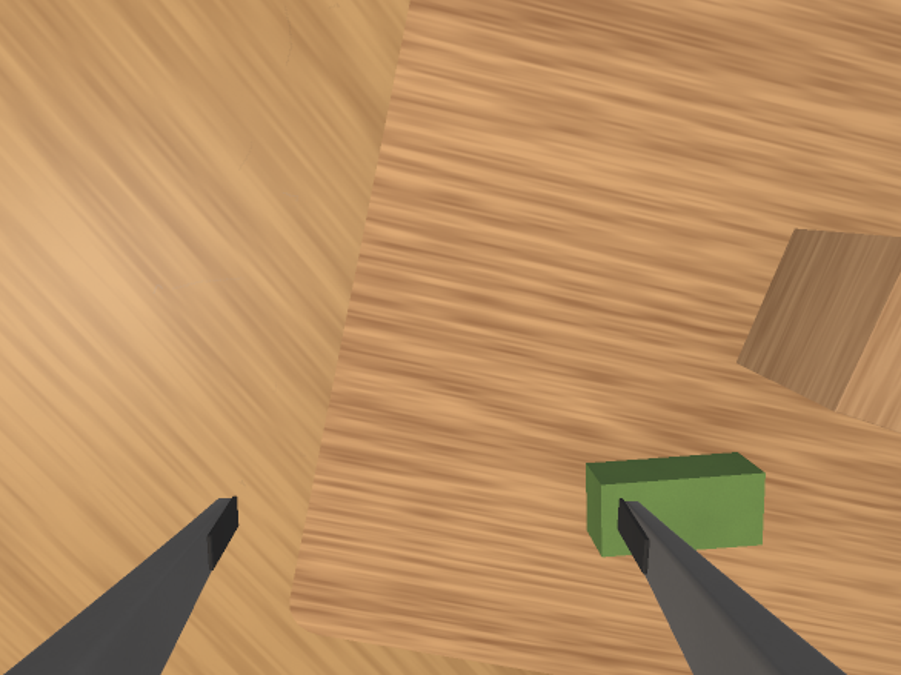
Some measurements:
Which would be closer to the fingertips, the block near (680, 498) or the cube near (840, 325)?
The block

Does aligning the hand with the point at (186, 455) involve moving right? (Y/N)
N

how much the gripper must go left-right, up-down and front-back for touching the point at (365, 33)?
Left 2.3 cm, up 13.6 cm and forward 8.9 cm

Would a 4 cm advance of the TCP along its approach vector fall short of the point at (186, 455)? (Y/N)
Y

